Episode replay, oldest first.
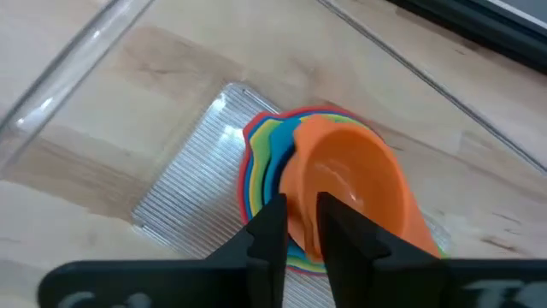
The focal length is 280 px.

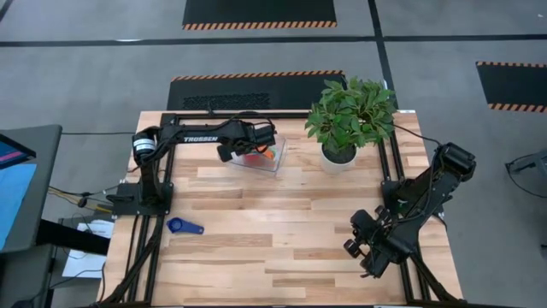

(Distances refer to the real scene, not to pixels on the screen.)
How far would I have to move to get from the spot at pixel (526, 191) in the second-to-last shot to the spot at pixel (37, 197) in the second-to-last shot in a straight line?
36.2 cm

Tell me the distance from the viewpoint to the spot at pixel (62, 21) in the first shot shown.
18.5 cm

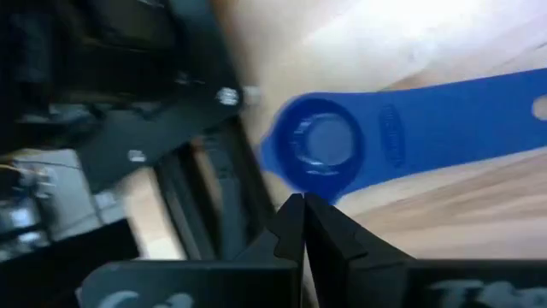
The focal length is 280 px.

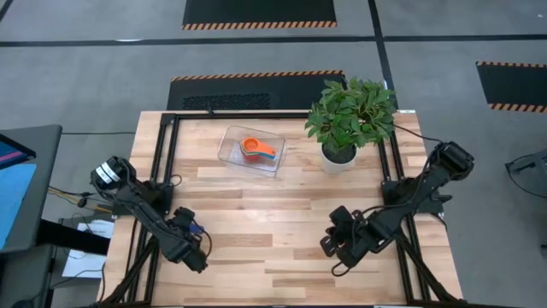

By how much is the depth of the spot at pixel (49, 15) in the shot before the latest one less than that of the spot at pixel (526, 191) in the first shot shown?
12.3 cm

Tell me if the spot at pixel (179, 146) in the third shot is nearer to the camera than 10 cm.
nope

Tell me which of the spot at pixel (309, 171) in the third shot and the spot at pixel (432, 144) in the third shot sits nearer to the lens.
the spot at pixel (432, 144) in the third shot

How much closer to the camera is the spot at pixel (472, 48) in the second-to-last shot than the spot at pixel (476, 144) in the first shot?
10.5 cm

